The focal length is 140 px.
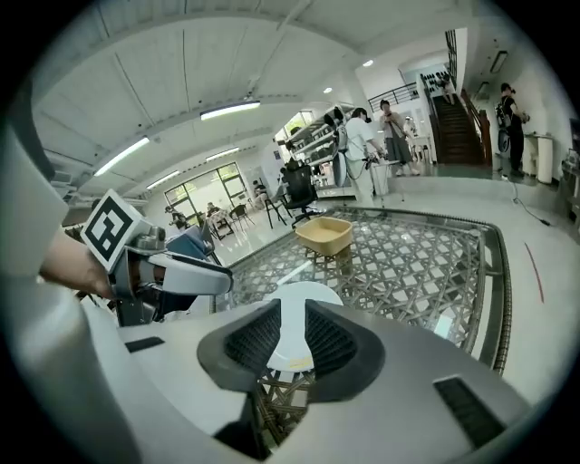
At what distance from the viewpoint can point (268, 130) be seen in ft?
13.471

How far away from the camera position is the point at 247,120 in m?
3.132

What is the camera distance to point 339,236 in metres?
0.314

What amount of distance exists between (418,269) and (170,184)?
6497 millimetres

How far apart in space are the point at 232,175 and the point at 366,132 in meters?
4.959

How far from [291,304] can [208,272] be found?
17.0 centimetres

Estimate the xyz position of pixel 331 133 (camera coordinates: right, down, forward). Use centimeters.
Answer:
(74.0, -192.4, 224.8)

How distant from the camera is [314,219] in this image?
47.0 centimetres

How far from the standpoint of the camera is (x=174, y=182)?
4066 millimetres

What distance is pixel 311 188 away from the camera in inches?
90.61

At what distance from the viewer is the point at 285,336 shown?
192mm

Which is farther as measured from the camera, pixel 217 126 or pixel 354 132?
pixel 217 126

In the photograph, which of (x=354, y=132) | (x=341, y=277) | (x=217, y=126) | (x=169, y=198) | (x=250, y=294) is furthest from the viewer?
(x=169, y=198)

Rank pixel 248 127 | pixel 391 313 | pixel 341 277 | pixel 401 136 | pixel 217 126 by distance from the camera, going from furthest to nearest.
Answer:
pixel 248 127 > pixel 217 126 > pixel 401 136 > pixel 341 277 > pixel 391 313

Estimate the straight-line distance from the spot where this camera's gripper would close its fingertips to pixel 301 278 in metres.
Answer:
0.220

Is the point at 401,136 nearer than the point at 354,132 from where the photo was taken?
No

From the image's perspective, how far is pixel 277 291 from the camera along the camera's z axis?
266 millimetres

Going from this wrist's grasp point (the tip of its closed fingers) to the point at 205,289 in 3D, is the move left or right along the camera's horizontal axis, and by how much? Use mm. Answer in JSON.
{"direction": "left", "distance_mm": 84}

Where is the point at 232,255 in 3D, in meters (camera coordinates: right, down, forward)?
(-1.144, 0.418, 2.443)

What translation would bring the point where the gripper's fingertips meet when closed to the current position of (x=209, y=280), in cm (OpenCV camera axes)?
(-8.1, -0.3, 2.0)

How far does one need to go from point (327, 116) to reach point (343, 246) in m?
2.863

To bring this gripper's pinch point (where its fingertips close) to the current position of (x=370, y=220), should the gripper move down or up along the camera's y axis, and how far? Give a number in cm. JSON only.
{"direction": "up", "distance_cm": 9.6}

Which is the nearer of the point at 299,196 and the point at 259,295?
the point at 259,295

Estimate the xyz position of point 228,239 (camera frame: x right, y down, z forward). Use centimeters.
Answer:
(-168.3, 17.5, 339.0)

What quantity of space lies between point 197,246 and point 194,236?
15.4cm

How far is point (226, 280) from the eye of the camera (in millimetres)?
141

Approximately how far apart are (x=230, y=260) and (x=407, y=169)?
12.735ft
